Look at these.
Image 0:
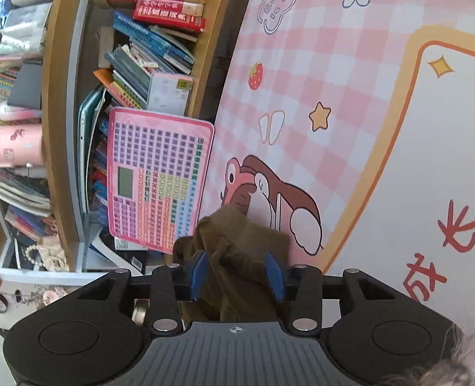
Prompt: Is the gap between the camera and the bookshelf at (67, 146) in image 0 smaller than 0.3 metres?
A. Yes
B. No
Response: B

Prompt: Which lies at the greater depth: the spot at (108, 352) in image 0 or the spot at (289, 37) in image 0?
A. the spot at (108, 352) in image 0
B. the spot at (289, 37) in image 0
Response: B

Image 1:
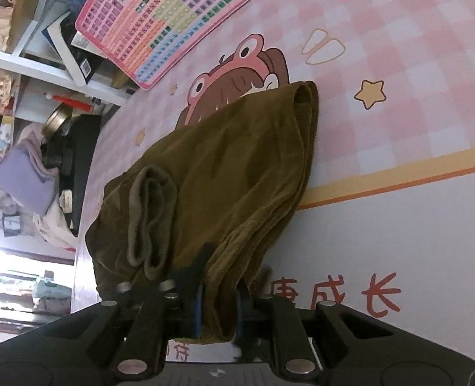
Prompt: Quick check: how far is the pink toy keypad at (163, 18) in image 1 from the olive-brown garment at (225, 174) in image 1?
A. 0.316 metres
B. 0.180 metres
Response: A

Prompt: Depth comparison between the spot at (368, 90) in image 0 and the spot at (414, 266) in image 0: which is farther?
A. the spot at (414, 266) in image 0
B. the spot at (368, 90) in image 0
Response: B

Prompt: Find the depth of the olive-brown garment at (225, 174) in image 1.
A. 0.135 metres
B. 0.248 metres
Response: B

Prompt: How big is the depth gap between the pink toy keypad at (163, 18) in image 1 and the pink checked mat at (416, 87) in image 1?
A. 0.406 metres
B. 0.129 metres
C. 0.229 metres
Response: C

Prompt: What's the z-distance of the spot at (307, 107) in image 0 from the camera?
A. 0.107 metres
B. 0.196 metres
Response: B

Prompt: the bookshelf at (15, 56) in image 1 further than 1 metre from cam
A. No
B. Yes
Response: A

